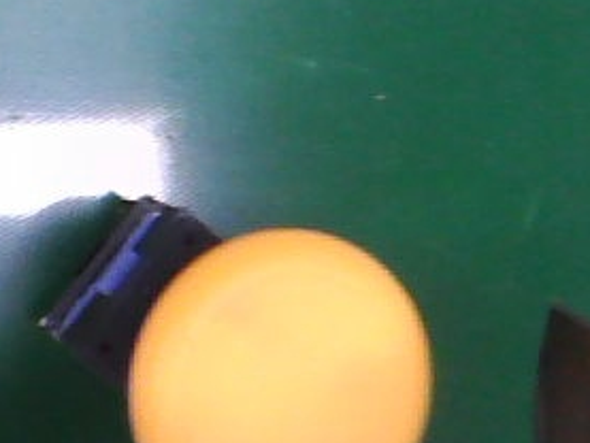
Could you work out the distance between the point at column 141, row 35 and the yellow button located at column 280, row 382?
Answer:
8.0 cm
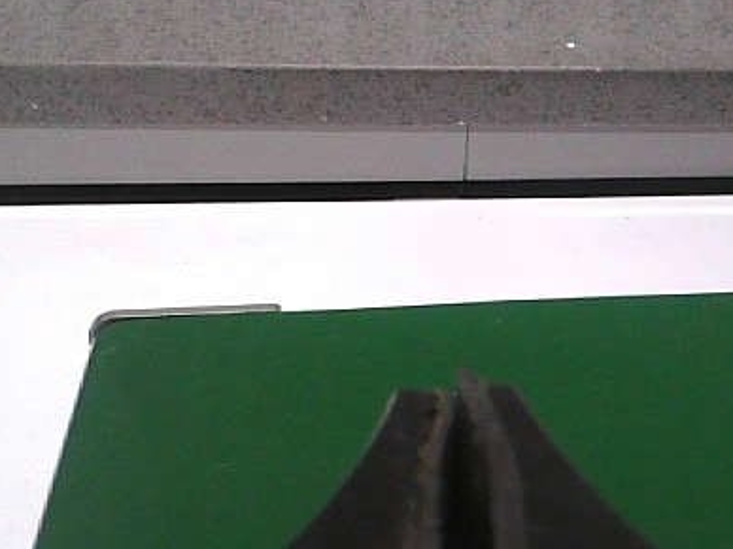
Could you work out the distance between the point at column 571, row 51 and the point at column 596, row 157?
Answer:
7.4 cm
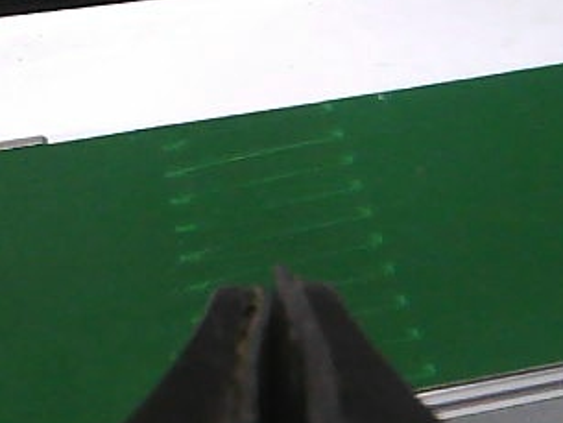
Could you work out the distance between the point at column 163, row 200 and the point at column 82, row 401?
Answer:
9.2 cm
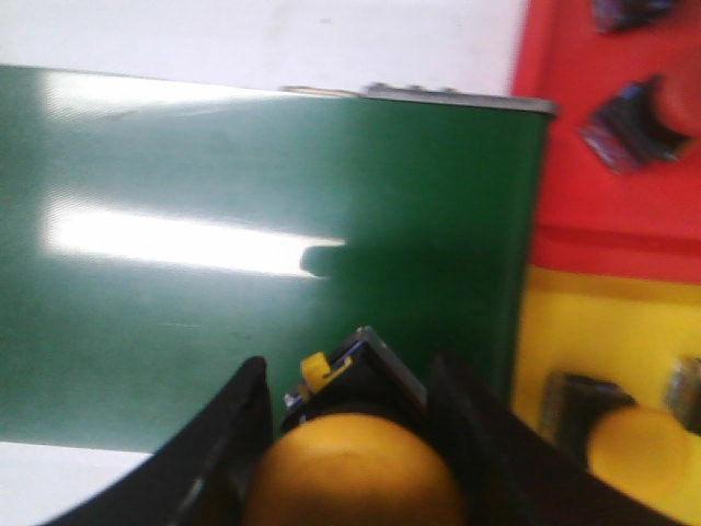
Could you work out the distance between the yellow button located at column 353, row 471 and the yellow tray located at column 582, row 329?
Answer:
23.0 cm
